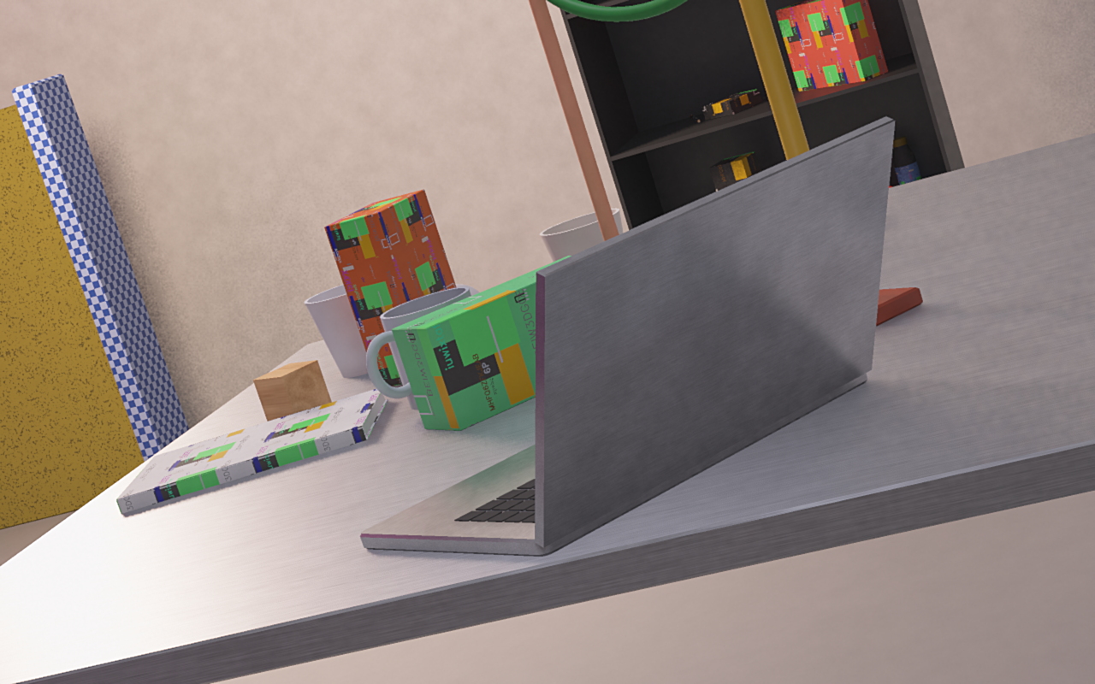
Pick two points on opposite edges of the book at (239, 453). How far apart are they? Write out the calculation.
Physical size: about 23.8 cm
Edges: (125, 488), (381, 411)
Apparent size = sqrt((381 - 125)^2 + (488 - 411)^2) = 267 px
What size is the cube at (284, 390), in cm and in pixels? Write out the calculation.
Physical size: about 6.4 cm
Edges: (260, 399), (323, 378)
Apparent size = sqrt((323 - 260)^2 + (399 - 378)^2) = 66 px
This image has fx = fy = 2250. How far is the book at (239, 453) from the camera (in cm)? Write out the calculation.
Depth = focal length * physical size / apparent size = 2250 * 23.8 / 267 = 200.6 cm
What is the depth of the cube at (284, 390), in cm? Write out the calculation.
Depth = focal length * physical size / apparent size = 2250 * 6.4 / 66 = 218.2 cm
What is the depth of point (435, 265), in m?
2.193
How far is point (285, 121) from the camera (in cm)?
569.6
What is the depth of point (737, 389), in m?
1.489
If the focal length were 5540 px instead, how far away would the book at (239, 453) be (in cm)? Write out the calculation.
Depth = focal length * physical size / apparent size = 5540 * 23.8 / 267 = 493.8 cm
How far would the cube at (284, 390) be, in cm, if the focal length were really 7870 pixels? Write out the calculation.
Depth = focal length * physical size / apparent size = 7870 * 6.4 / 66 = 763.2 cm
